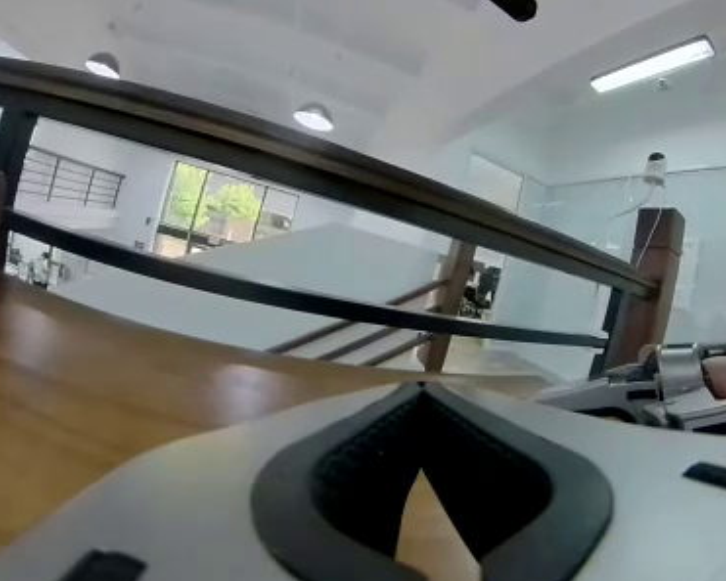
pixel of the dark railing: (280, 153)
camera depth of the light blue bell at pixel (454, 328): Not visible.
